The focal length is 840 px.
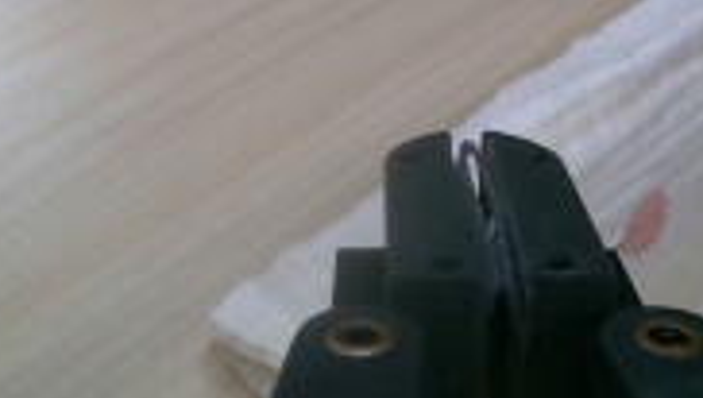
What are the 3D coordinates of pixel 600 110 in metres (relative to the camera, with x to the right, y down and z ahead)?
(0.049, -0.018, 0.164)

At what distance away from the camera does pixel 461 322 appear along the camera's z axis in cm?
7.9

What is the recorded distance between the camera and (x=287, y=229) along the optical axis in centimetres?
23.2

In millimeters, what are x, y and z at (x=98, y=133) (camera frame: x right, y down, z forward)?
(-73, -19, 246)

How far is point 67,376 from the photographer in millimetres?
196

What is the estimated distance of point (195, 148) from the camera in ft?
0.809

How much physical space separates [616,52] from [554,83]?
0.034m

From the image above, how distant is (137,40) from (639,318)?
0.231m

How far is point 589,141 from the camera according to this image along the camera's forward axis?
16.1cm

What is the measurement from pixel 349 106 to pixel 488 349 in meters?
0.189

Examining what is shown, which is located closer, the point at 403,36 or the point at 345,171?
the point at 345,171

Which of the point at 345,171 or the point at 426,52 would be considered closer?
the point at 345,171

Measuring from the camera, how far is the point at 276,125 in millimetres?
257

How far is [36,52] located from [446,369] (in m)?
0.223

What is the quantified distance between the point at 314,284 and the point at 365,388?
0.507 ft

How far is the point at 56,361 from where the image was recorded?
198 millimetres

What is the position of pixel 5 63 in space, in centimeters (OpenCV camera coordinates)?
(-10.6, -4.2, 26.0)

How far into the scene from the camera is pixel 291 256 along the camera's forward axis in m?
0.226

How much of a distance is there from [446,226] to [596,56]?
9.17 inches

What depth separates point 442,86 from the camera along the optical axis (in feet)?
0.916

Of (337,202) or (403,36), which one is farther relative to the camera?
(403,36)
